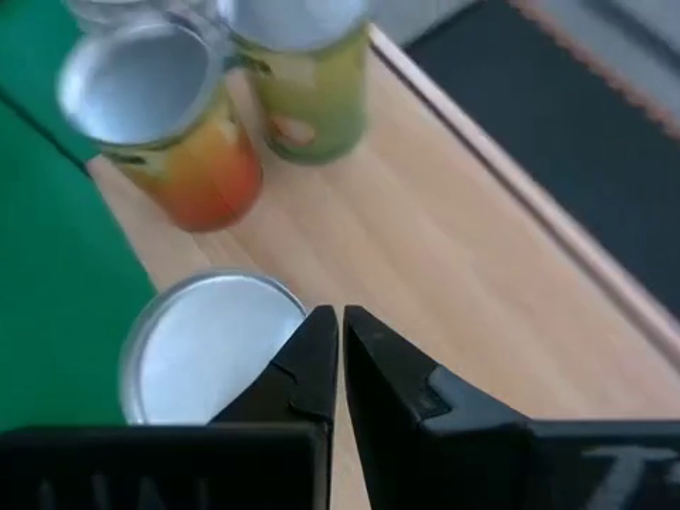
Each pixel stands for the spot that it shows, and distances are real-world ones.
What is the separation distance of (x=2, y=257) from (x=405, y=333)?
28.2 centimetres

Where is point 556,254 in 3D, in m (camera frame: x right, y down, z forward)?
(0.112, 0.000, 0.250)

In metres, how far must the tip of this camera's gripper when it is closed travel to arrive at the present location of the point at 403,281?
0.145

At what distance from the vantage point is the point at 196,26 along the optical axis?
189 mm

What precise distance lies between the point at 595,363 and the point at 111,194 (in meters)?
0.281

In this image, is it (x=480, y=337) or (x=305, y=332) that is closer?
(x=305, y=332)

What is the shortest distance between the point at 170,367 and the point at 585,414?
19.8 cm

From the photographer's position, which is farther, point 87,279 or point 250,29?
point 87,279

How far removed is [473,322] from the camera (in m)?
0.242

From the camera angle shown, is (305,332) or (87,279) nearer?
(305,332)

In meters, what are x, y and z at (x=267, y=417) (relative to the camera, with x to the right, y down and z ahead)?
(-0.010, 0.021, 0.060)

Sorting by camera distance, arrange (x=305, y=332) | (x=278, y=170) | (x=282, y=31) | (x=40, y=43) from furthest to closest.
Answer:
1. (x=40, y=43)
2. (x=278, y=170)
3. (x=282, y=31)
4. (x=305, y=332)

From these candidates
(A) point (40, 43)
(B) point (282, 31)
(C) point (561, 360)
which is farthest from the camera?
(A) point (40, 43)

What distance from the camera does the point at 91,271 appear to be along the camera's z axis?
0.989 feet

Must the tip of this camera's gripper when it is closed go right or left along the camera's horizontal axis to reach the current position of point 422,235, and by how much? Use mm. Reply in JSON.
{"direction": "right", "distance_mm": 43}

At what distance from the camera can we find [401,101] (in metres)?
0.287

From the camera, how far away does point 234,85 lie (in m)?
0.296

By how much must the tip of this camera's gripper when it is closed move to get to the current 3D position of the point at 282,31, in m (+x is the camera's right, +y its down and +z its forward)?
(-0.025, -0.109, 0.076)

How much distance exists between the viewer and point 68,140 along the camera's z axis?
33.4 centimetres

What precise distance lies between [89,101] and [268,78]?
0.247 ft

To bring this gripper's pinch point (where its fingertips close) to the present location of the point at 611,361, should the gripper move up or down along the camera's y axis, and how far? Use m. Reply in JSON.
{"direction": "down", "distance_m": 0.033}

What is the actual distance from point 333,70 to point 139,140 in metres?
0.087

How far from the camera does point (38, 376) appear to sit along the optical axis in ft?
0.921

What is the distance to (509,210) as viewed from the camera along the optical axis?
10.26 inches

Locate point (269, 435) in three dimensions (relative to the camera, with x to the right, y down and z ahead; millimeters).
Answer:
(-5, 14, 35)

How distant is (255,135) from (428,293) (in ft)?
0.460

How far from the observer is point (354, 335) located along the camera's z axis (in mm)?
90
